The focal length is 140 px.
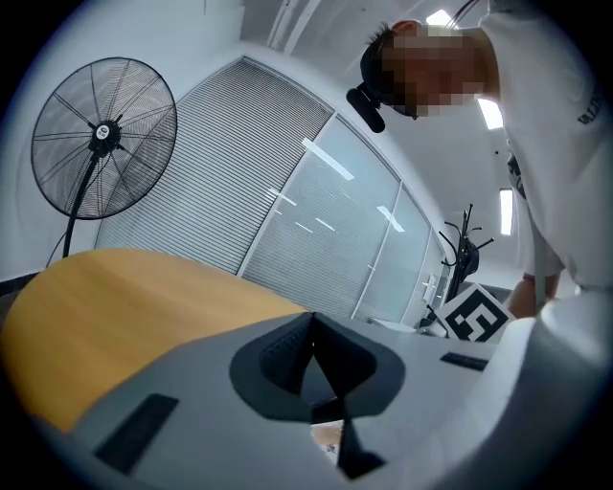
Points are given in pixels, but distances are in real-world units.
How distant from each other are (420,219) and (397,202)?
660mm

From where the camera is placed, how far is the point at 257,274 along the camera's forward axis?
922 millimetres

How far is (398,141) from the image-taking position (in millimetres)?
1508

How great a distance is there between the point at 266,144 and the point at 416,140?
226.1 cm

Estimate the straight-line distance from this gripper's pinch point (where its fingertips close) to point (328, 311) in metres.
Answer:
1.209

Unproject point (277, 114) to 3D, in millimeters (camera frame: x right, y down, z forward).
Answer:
(-246, -1011, 892)

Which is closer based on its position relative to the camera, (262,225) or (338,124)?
(262,225)

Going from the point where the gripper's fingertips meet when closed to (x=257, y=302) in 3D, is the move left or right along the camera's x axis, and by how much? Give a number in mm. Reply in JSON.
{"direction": "left", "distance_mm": 214}

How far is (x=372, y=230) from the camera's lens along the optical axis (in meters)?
1.332

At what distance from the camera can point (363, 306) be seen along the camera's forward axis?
53.48 inches

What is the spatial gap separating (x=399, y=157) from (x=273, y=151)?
1616 millimetres

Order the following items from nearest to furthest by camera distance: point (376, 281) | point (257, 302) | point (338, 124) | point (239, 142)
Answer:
1. point (257, 302)
2. point (239, 142)
3. point (338, 124)
4. point (376, 281)

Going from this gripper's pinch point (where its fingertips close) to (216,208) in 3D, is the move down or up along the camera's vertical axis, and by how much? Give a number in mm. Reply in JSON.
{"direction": "up", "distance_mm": 273}

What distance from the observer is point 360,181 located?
124.2cm

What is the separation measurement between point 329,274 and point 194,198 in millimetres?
1110

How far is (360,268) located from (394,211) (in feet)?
2.572

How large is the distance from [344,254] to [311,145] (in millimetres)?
933

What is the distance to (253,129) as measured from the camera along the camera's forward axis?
2.748 feet

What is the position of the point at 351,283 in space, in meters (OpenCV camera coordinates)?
(0.397, 0.374, 1.267)

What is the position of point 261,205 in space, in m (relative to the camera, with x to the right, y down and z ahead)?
(-0.316, -0.252, 0.911)

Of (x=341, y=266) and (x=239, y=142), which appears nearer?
(x=239, y=142)

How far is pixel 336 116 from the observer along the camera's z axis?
43.38 inches

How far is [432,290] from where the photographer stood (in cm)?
215.4

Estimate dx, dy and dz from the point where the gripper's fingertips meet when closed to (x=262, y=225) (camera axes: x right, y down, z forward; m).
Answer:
(-0.308, -0.171, 0.806)

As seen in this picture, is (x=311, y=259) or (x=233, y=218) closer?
(x=233, y=218)

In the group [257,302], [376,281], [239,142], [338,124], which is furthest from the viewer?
[376,281]

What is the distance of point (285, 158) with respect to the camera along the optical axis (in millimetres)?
954
